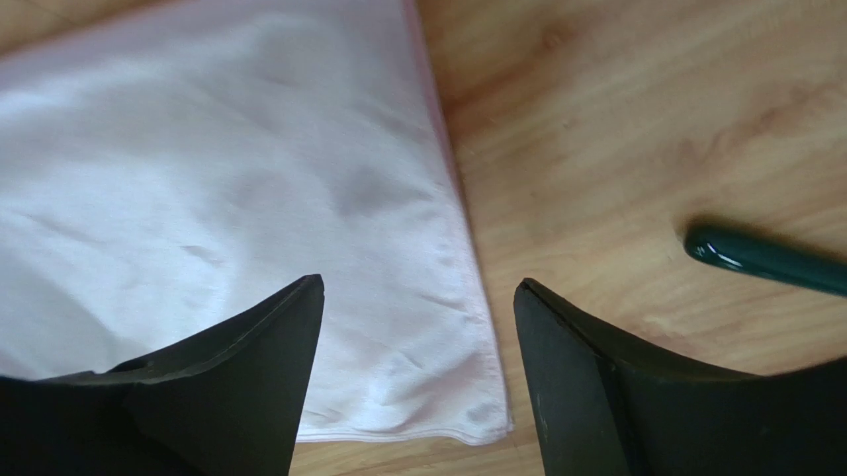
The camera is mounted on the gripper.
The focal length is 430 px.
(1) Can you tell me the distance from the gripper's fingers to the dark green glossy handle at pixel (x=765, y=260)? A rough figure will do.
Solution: 123 millimetres away.
